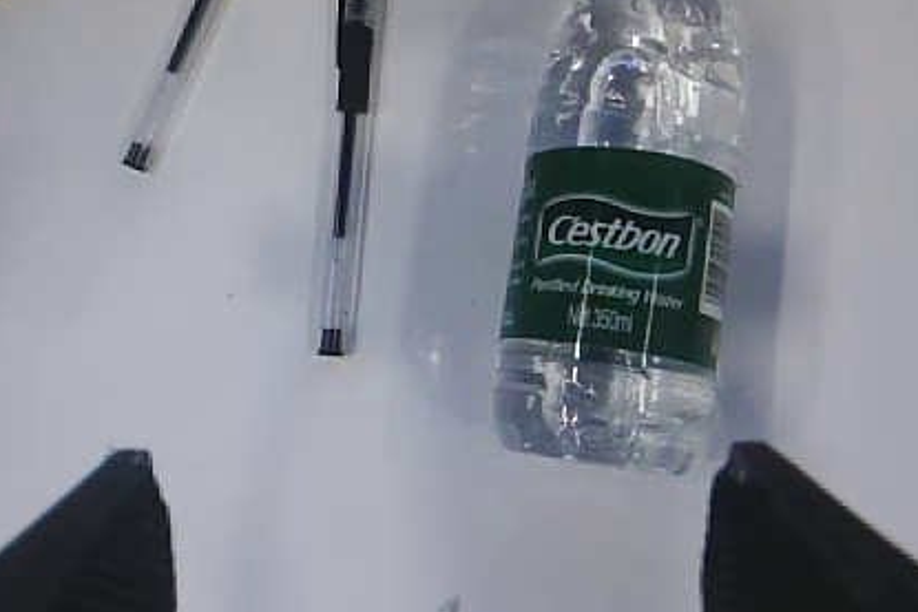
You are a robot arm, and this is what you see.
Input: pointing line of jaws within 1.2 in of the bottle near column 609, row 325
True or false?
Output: False.
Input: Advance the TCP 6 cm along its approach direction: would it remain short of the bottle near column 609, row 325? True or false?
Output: True.
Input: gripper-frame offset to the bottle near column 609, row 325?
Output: Right by 1.9 in, then down by 2.3 in, then forward by 5.6 in.
